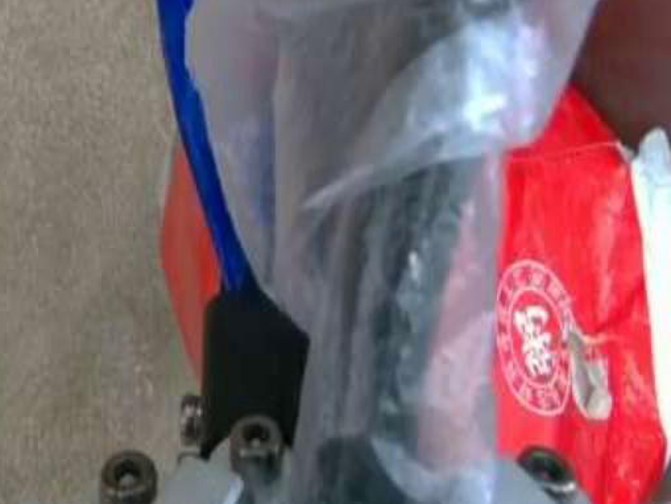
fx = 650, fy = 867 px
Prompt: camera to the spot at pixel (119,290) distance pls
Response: It's roughly 40.6 centimeters from the lens.

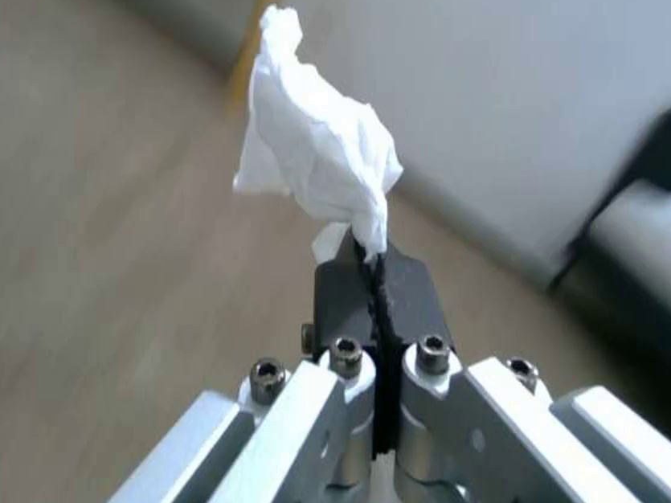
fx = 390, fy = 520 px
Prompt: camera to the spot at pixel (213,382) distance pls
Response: It's roughly 42.2 centimeters from the lens.

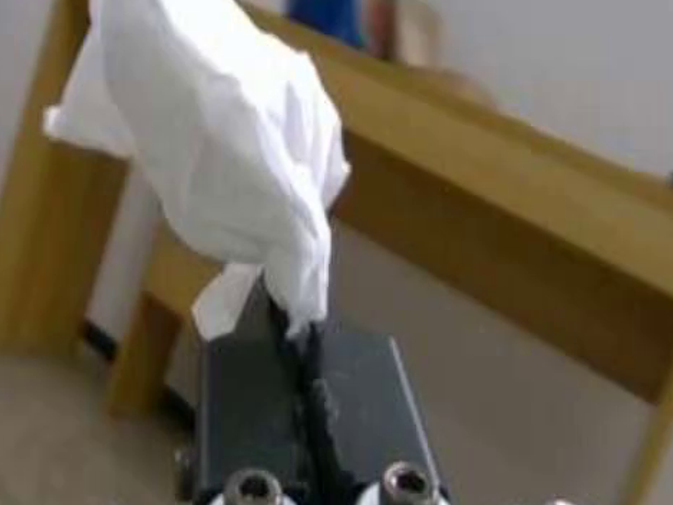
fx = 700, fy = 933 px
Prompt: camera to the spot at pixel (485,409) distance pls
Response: It's roughly 141.4 centimeters from the lens.

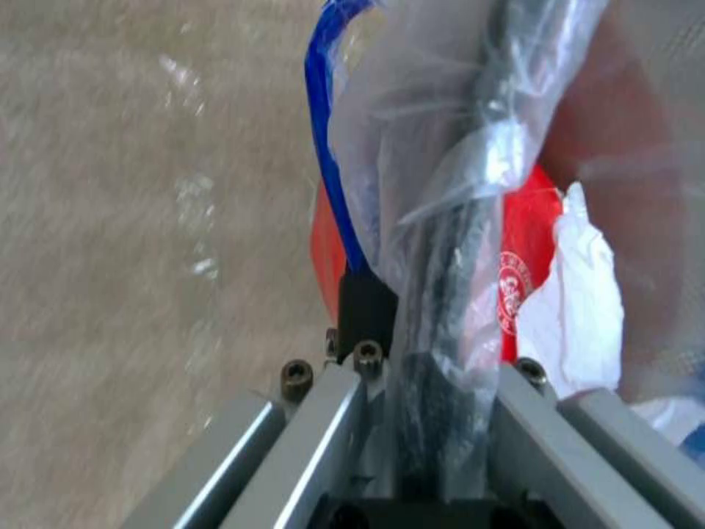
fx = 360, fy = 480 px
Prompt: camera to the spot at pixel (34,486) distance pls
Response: It's roughly 37.7 centimeters from the lens.

